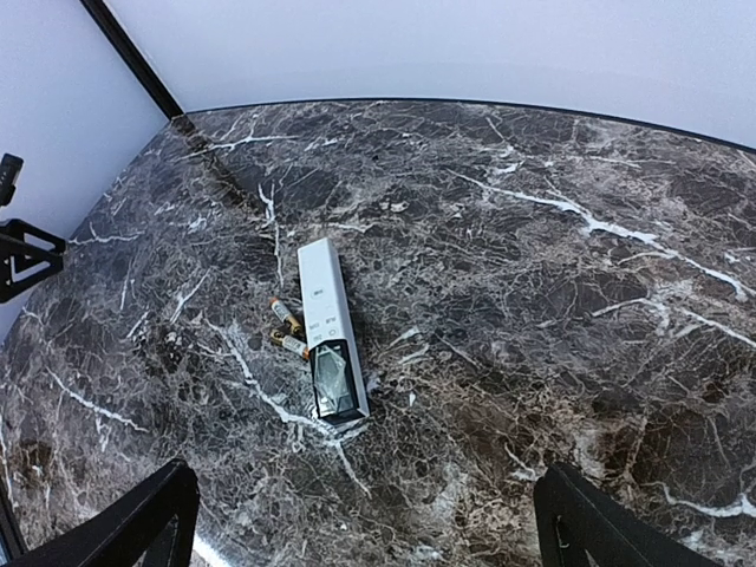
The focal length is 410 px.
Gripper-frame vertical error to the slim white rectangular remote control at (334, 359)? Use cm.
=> Down by 7.3 centimeters.
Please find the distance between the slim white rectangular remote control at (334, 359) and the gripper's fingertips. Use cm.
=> About 17.4 centimeters.
